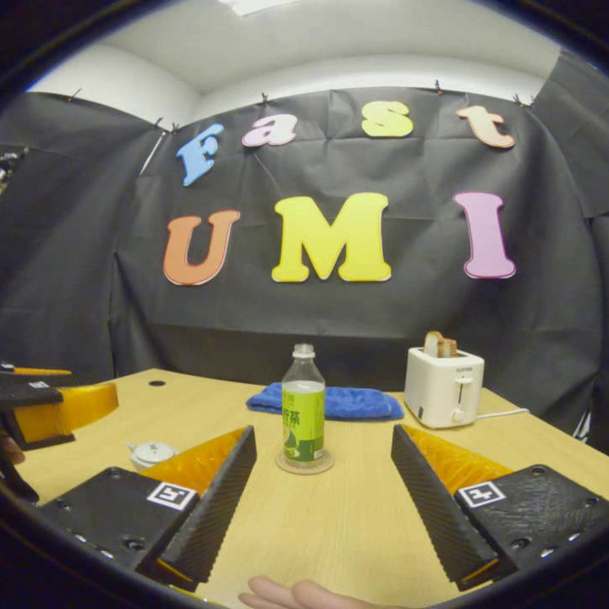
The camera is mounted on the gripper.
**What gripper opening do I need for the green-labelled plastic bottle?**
I'd estimate 5.6cm.

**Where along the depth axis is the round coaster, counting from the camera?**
It's 35.8cm away.

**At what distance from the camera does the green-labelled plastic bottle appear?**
About 34.7cm.

